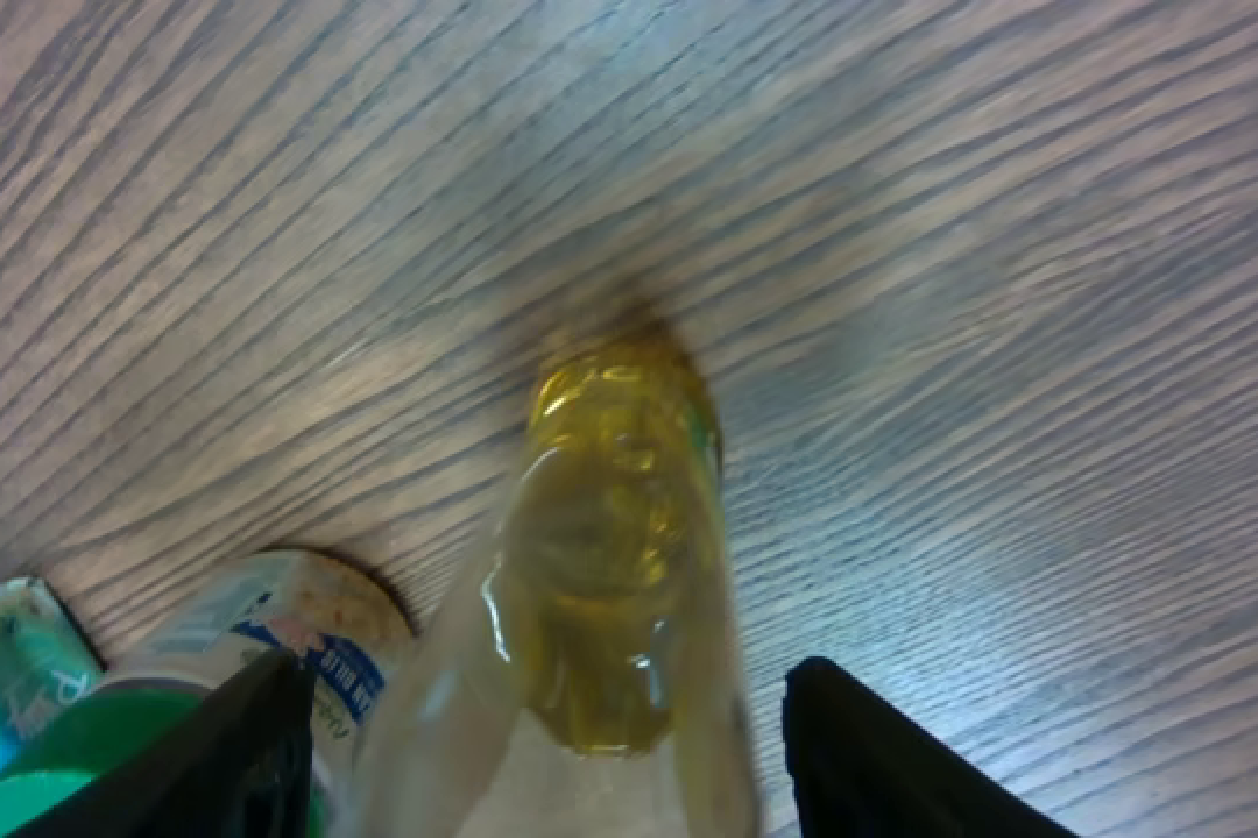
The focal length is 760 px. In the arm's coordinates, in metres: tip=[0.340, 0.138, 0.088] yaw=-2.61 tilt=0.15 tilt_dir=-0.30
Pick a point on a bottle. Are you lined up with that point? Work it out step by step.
Bottle: pixel (571, 583)
Going straight down, the gripper lands at: (606, 462)
Offset right in the image ≈ -0.007 m
Offset up in the image ≈ -0.027 m
Image right, in the arm's axes = (cos(yaw), sin(yaw)) = (cos(-2.61), sin(-2.61)) = (-0.862, -0.507)
Image up, in the arm's axes = (-sin(yaw), cos(yaw)) = (0.507, -0.862)
Move = offset right × image right + offset up × image up = -0.007 × (-0.862, -0.507) + (-0.027) × (0.507, -0.862) = (-0.008, 0.027) m
Target = tip + move = (0.340, 0.138) + (-0.008, 0.027) = (0.332, 0.165) m
Distance to move = √((-0.008)² + 0.027²) = 0.028 m
Lined up (within 0.02 m)? 0.028 ≥ 0.02, so no
